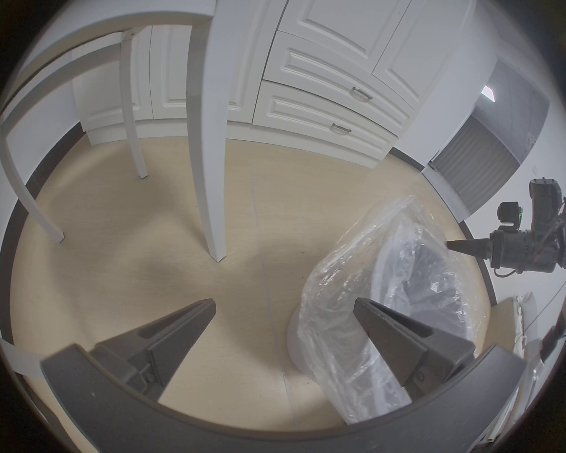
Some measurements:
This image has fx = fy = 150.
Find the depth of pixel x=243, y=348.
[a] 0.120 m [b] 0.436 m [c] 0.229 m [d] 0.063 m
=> c
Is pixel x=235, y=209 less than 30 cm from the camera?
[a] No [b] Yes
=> a
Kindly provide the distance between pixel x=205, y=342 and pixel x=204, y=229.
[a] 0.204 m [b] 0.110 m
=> a
